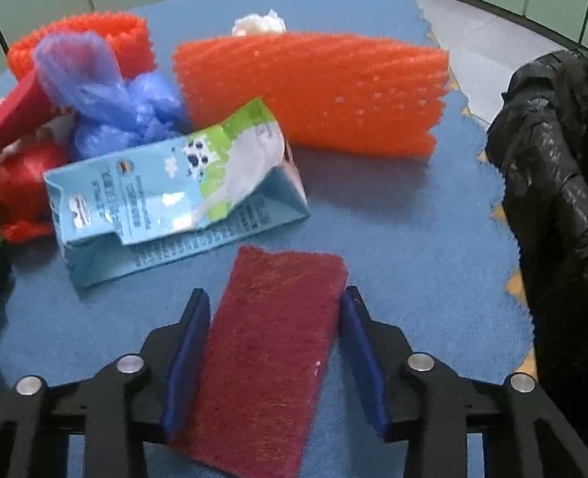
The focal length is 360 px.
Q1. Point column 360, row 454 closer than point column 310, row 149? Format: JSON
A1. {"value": true}

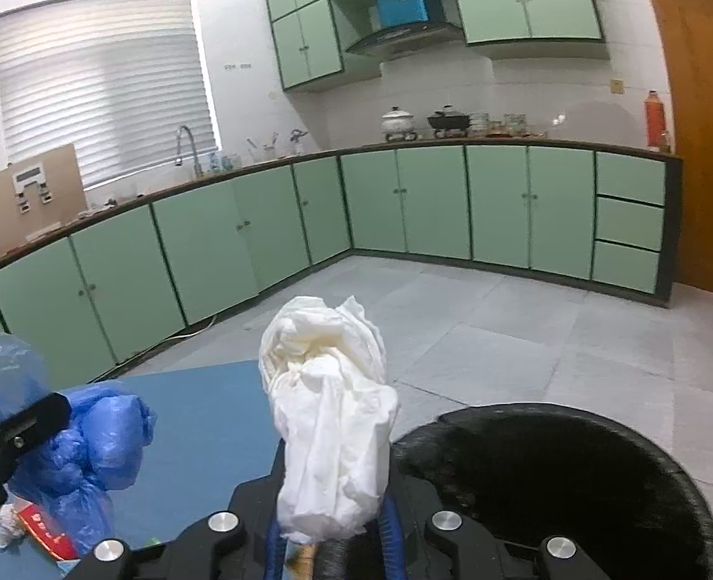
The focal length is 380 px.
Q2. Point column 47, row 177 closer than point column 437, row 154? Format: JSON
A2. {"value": true}

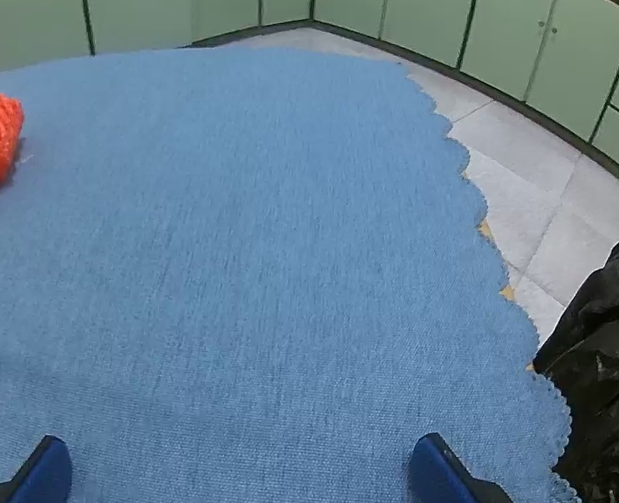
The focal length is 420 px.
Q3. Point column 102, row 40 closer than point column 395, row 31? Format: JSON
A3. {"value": true}

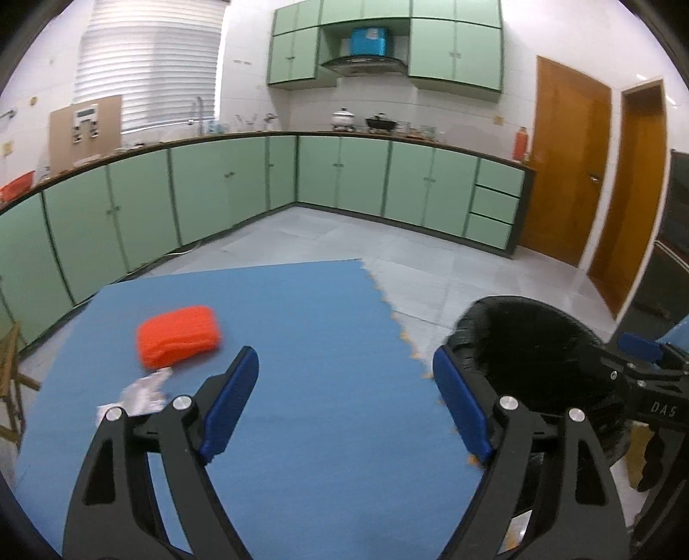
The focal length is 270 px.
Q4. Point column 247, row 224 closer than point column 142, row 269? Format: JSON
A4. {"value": false}

